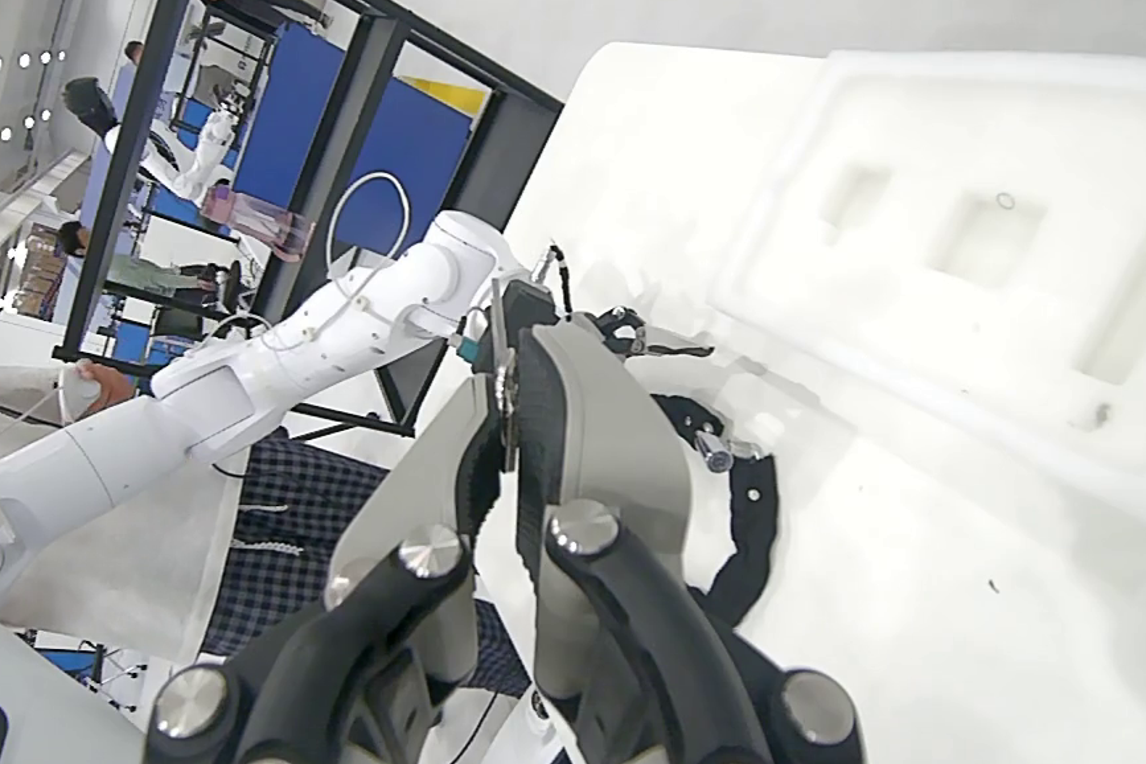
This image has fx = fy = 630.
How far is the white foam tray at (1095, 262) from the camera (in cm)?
31.7
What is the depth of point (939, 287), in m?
0.36
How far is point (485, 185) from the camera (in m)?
1.37
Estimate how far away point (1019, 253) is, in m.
0.33
